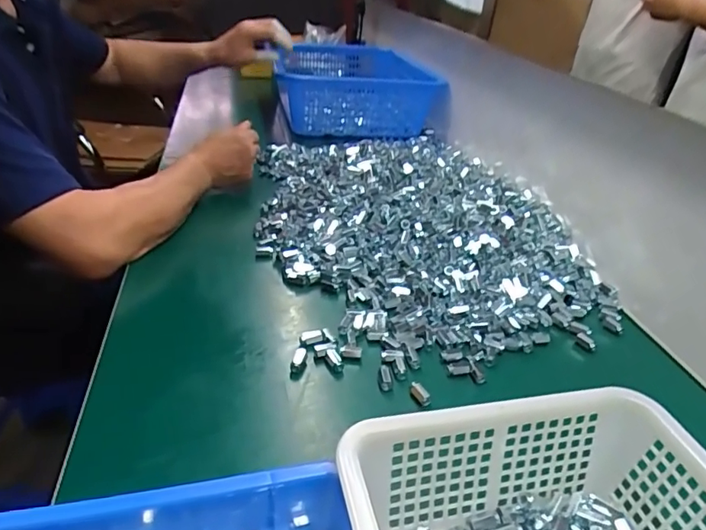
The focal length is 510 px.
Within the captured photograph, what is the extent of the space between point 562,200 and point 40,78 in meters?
0.734

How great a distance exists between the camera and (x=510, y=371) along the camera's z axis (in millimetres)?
505

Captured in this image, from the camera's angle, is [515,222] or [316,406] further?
[515,222]

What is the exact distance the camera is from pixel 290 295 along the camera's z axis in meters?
0.587

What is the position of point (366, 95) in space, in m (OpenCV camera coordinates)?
(0.028, -0.360, 1.094)

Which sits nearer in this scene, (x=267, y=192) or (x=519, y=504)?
(x=519, y=504)

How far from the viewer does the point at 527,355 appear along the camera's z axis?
52.7 cm

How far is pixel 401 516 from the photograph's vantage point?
34.7 centimetres

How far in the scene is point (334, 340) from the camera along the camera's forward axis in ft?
1.684

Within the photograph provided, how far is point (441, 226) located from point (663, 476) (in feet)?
1.355

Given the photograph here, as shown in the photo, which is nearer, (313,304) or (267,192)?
(313,304)

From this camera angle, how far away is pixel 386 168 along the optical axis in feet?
2.607

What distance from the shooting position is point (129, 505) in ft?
0.950

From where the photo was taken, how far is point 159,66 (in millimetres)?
1112

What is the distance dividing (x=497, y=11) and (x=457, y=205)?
0.736 metres

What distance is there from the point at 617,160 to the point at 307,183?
436 mm

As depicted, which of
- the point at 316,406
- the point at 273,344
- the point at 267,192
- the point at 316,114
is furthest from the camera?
the point at 316,114

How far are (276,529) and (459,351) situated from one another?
255 millimetres

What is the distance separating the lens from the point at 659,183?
0.580 metres

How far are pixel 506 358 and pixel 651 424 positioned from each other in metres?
0.176

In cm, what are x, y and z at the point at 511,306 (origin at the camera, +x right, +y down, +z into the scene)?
(17.9, 4.6, 57.7)

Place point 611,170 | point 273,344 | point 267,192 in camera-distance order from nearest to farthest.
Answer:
point 273,344
point 611,170
point 267,192

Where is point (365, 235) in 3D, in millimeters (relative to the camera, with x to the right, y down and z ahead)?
(16, -39, 670)
